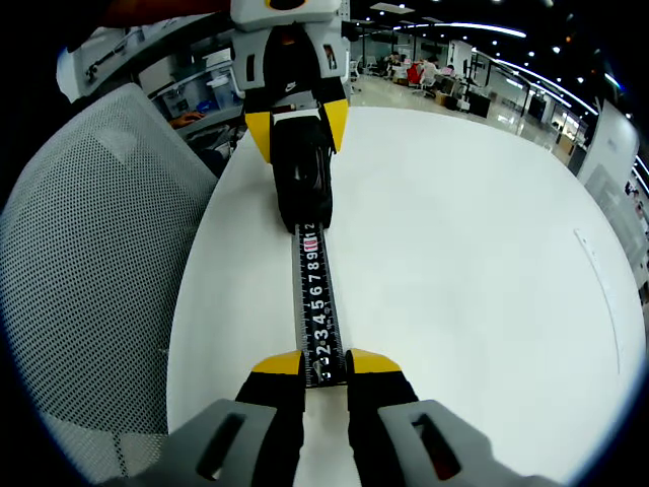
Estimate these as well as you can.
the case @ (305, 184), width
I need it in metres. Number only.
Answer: 0.045
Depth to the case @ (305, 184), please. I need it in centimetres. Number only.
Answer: 15.4
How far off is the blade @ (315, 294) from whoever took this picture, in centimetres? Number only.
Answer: 13.8
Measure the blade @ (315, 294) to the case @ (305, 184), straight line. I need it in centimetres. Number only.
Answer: 8.0
